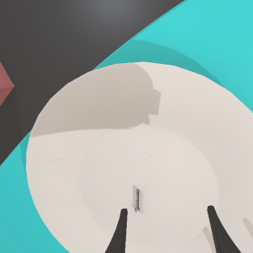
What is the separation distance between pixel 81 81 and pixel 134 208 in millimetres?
113

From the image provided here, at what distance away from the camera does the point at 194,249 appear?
0.555 feet

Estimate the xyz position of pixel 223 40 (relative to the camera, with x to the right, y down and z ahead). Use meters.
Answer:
(0.064, -0.060, 0.129)

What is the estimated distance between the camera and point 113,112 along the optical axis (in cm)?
15.5

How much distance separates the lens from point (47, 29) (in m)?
1.153

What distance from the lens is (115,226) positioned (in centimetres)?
19.0

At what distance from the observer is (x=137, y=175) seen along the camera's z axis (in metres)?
0.169

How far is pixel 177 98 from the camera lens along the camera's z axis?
0.441 feet

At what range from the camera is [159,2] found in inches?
37.51

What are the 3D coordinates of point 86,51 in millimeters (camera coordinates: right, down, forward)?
(-219, -406, 1121)

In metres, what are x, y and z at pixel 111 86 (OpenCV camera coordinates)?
(-0.010, -0.027, 0.142)

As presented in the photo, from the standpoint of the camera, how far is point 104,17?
104.8 cm

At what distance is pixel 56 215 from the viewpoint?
19.2 centimetres
